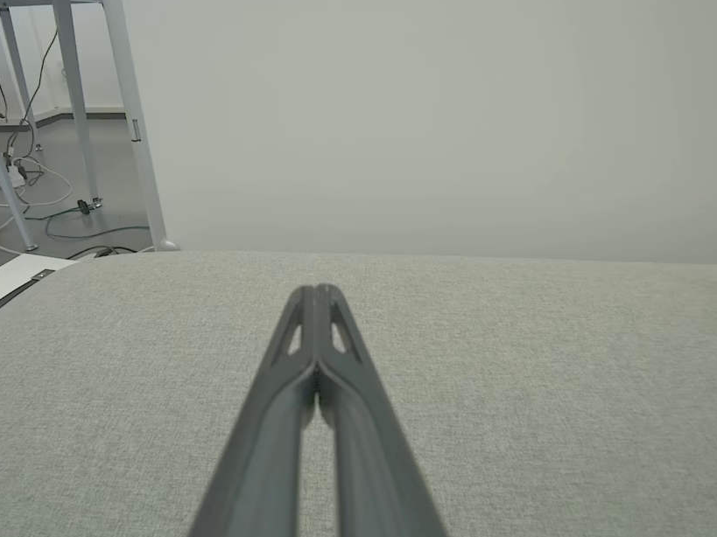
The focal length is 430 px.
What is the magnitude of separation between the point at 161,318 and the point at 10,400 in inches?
4.89

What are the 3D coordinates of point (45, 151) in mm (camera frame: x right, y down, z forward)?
(-1694, -641, 2086)

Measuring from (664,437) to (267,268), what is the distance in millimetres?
342

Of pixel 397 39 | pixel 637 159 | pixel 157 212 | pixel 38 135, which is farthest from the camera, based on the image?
pixel 38 135

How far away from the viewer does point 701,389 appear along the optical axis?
315 mm

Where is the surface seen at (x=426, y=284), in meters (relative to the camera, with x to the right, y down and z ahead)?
(0.064, 0.015, 0.422)

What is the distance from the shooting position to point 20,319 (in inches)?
14.19

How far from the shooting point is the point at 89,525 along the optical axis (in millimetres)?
205

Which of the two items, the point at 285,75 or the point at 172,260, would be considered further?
the point at 285,75

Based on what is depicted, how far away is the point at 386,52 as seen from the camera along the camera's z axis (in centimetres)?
57.4

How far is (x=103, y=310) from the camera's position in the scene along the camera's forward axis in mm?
367

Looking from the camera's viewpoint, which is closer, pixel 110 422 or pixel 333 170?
pixel 110 422

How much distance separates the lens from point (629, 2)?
0.540 metres

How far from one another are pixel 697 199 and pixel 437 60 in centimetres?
43.1

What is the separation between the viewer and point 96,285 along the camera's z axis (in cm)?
40.7

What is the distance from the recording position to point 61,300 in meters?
0.385

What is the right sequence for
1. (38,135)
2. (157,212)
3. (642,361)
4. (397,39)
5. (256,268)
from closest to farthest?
(642,361) → (256,268) → (397,39) → (157,212) → (38,135)

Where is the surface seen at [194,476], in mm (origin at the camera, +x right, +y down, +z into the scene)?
(-93, 120, 233)

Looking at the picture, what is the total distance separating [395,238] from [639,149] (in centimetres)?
35.5

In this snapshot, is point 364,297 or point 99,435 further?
point 364,297

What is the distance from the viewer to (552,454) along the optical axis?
0.262 meters

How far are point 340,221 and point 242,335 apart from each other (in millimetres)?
397

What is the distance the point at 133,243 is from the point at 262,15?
0.952 m
